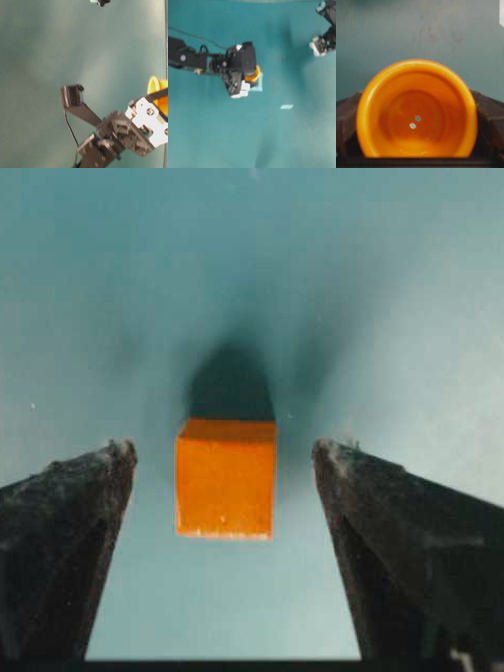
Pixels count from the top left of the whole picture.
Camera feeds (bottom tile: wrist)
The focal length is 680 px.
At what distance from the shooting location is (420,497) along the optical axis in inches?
4.26

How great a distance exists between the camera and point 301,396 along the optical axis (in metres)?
0.186

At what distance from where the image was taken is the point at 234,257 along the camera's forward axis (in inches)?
7.07

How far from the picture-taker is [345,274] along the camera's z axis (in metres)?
0.179

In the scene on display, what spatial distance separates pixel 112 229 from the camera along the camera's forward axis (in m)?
0.179

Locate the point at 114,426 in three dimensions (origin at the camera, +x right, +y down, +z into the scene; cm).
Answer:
(-3.8, 0.2, 19.0)

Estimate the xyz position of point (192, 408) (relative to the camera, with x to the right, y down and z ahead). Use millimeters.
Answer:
(-16, -3, 188)

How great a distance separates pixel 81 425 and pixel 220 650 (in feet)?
0.259

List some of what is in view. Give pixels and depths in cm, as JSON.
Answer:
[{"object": "orange block", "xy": [225, 477], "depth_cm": 16.7}]

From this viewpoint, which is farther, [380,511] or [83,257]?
[83,257]

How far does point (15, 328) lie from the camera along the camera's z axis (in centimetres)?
18.6

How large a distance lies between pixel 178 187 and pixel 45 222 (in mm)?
37

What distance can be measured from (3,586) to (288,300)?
0.115 m

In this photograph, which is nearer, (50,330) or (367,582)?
(367,582)

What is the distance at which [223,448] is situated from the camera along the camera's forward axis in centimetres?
16.6

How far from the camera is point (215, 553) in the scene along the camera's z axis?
197 millimetres

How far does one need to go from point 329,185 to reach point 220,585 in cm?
11.5
